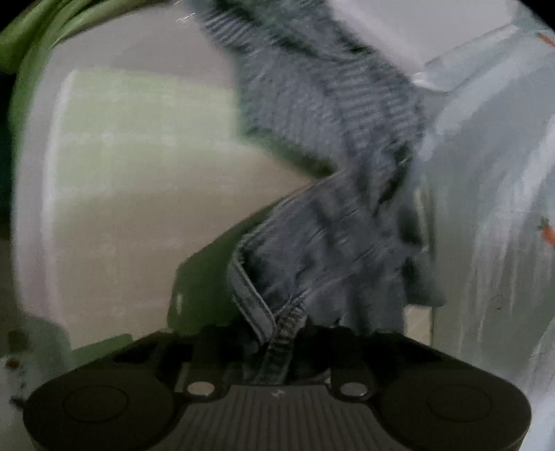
[request] The jeans at (323, 146) — depth? A rough figure will do.
[reply] Approximately 231 mm
[request] What's the camera-distance offset of pixel (222, 84) beyond pixel (178, 253)? A rough figure will do.
[reply] Approximately 34 mm
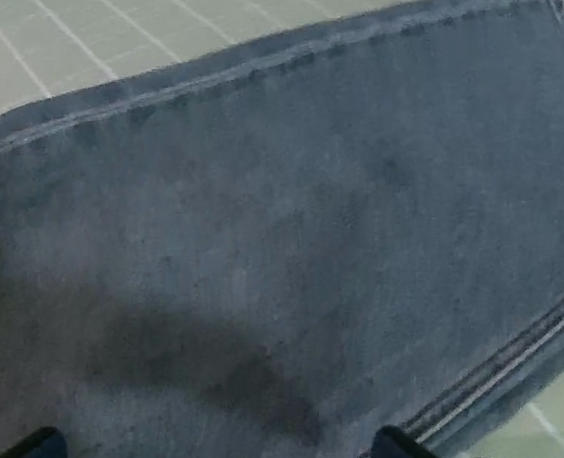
[request] Pixel (164, 418) — depth? A rough figure will do.
[reply] Approximately 174 mm
[request] What's the camera-distance offset of pixel (492, 177) beyond pixel (52, 442)? A rough figure will do.
[reply] Approximately 149 mm
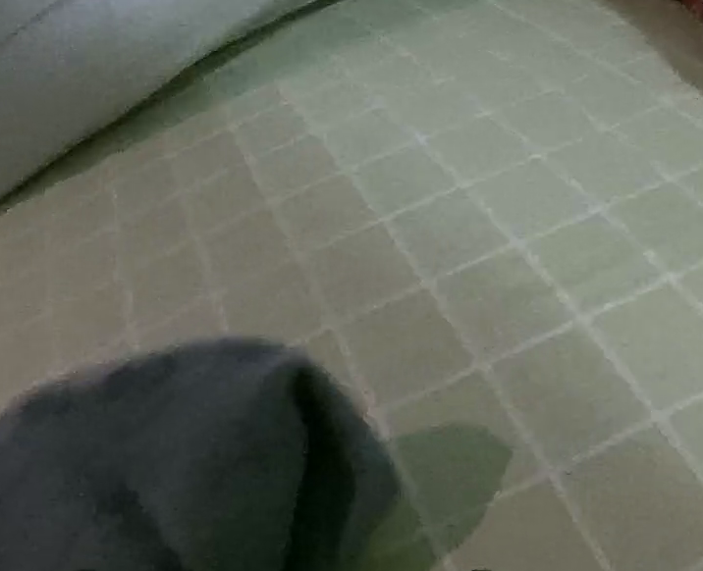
[request] Pixel (35, 193) — depth? A rough figure will do.
[reply] Approximately 419 mm
[request] What's the camera-distance offset of pixel (580, 140) beyond the green checked sheet at (618, 269)? A rough figure will do.
[reply] Approximately 61 mm
